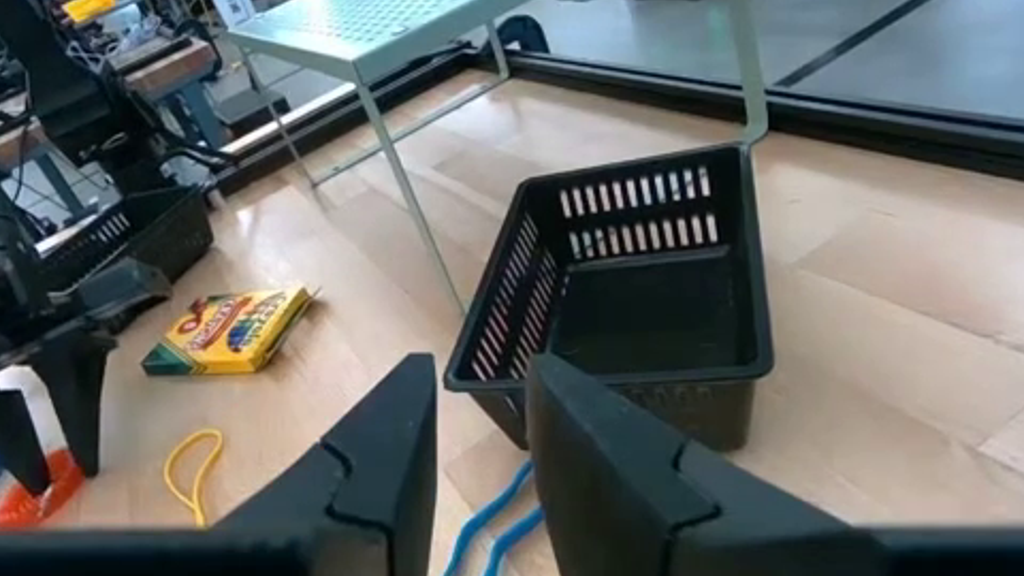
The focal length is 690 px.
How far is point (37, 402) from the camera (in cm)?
49.0
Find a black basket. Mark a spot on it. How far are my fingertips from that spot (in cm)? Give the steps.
Where the fingertips would meet: pixel (491, 386), depth ≈ 10.9 cm
Black basket: pixel (630, 304), depth ≈ 33.8 cm
Forward = object depth - fingertip depth = 33.8 - 10.9 = 22.9 cm
Right of the fingertips ≈ 9.0 cm
Down from the fingertips ≈ -0.1 cm
Straight-line distance = sqrt(forward^2 + right^2 + down^2) = sqrt(22.9^2 + 9.0^2 + (-0.1)^2) = 24.6 cm
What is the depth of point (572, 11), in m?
3.72
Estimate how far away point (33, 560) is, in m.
0.03
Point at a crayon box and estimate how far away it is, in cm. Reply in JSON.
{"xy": [233, 331], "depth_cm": 44.4}
